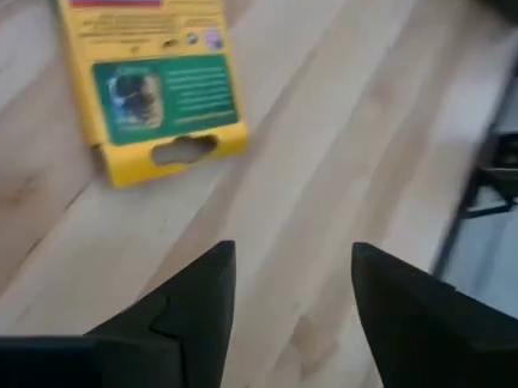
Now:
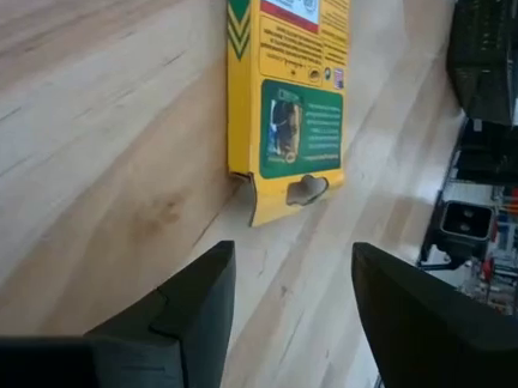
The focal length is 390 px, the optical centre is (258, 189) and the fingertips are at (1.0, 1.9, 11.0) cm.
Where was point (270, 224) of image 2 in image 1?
[149, 184]
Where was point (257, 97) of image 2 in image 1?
[88, 80]
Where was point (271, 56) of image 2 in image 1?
[99, 42]
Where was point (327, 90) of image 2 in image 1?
[195, 54]
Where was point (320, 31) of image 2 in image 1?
[167, 4]
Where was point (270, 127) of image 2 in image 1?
[113, 102]
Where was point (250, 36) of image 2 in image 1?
[69, 31]
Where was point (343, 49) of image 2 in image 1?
[213, 11]
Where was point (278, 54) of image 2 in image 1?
[108, 38]
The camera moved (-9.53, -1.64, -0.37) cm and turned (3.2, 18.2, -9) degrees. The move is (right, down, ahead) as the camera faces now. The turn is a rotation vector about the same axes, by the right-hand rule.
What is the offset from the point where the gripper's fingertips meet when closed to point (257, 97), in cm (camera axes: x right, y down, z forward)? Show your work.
Match in image 1: (88, 80)
Lens distortion: small
Corrected for the turn = (88, 80) rotated by (-3.2, -18.2, 9) degrees = (-60, 42)
Parallax in x = -60 − 257 = -317 px
Pixels from centre = -60 − 258 = -318 px
Depth = (focal length × move right − pixels from centre × move ahead) / parallax = (390 × (-9.53) − (-318) × (-0.37)) / (-317) = (-3716.7 − 117.66) / (-317) = -3834.36 / (-317) = 12.1 cm
Right of the camera = (x − centre x) × depth / focal length = (257 − 258) × 12.1 / 390 = 0.0 cm
Down from the camera = (y − centre y) × depth / focal length = (97 − 189) × 12.1 / 390 = -2.9 cm
From the fingertips = (right, down, depth) − fingertips = (0.0, -2.9, 12.1) − (1.0, 1.9, 11.0) = (-1.0, -4.8, 1.1) cm
Would closing now pinch that exact spot? no
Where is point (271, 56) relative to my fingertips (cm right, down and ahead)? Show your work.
Match in image 1: (99, 42)
Lens distortion: small
Corrected for the turn = (99, 42) rotated by (-3.2, -18.2, 9) degrees = (-36, 3)
Parallax in x = -36 − 271 = -307 px
Pixels from centre = -36 − 258 = -294 px
Depth = (focal length × move right − pixels from centre × move ahead) / parallax = (390 × (-9.53) − (-294) × (-0.37)) / (-307) = (-3716.7 − 108.78) / (-307) = -3825.48 / (-307) = 12.5 cm
Right of the camera = (x − centre x) × depth / focal length = (271 − 258) × 12.5 / 390 = 0.4 cm
Down from the camera = (y − centre y) × depth / focal length = (56 − 189) × 12.5 / 390 = -4.3 cm
From the fingertips = (right, down, depth) − fingertips = (0.4, -4.3, 12.5) − (1.0, 1.9, 11.0) = (-0.6, -6.2, 1.5) cm
Would closing now pinch that exact spot? no
